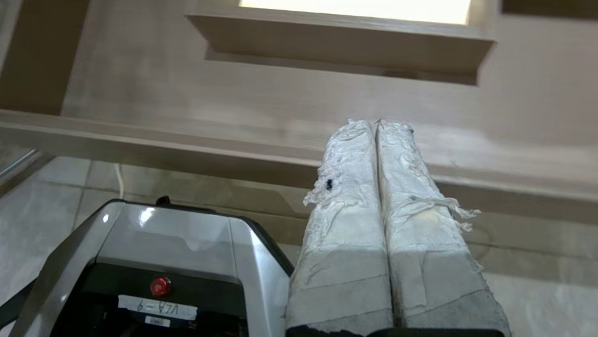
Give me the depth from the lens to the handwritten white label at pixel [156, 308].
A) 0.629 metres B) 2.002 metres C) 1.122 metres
A) 0.629 metres
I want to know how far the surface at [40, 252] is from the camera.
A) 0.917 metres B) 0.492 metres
A) 0.917 metres
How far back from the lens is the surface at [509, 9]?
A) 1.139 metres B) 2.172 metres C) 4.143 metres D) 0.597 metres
D) 0.597 metres
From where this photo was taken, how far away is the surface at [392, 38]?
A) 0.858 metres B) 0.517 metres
B) 0.517 metres
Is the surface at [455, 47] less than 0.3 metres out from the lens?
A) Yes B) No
B) No
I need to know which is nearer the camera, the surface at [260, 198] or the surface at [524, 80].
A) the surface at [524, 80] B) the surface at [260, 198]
A) the surface at [524, 80]
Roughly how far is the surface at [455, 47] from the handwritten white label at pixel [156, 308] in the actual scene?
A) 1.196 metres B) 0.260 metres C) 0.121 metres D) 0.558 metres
D) 0.558 metres
